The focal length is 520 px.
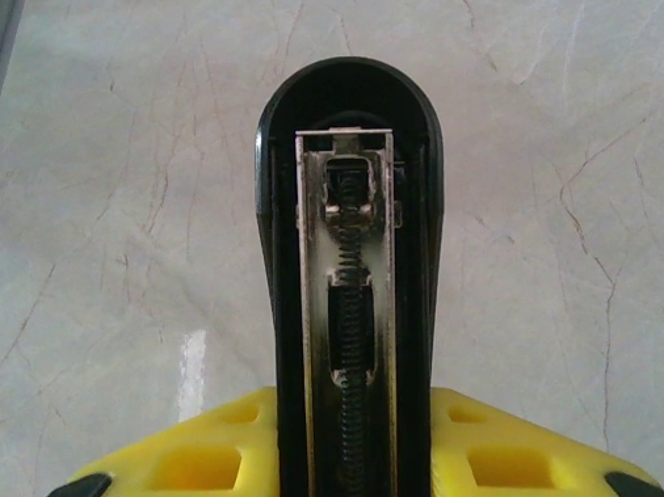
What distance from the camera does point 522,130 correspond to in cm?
18.4

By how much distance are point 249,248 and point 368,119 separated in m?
0.115

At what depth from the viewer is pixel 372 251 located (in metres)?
0.073

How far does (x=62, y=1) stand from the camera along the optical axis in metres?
0.254

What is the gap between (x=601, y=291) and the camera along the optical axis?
15.8cm

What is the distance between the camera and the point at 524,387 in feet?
0.498

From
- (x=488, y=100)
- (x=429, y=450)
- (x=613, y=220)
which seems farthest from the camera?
(x=488, y=100)

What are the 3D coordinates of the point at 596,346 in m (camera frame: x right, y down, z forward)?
(0.079, 0.029, 0.152)

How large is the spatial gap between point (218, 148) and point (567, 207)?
0.429 feet

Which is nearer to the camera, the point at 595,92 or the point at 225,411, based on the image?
the point at 225,411

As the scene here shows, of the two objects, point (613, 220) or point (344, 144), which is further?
point (613, 220)

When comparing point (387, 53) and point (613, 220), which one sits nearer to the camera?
point (613, 220)

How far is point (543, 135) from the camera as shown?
0.595 ft

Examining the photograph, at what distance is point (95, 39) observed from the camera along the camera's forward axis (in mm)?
239

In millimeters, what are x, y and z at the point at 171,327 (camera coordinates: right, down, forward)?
(-55, 27, 178)

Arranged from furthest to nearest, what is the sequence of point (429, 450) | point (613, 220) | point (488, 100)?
1. point (488, 100)
2. point (613, 220)
3. point (429, 450)

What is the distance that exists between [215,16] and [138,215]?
10.2 centimetres

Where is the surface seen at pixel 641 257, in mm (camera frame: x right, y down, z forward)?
(98, 3, 160)

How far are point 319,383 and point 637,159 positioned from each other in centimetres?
15.3

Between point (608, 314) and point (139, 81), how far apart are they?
0.204 m

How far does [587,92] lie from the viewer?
185mm

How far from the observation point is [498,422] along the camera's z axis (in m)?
0.076
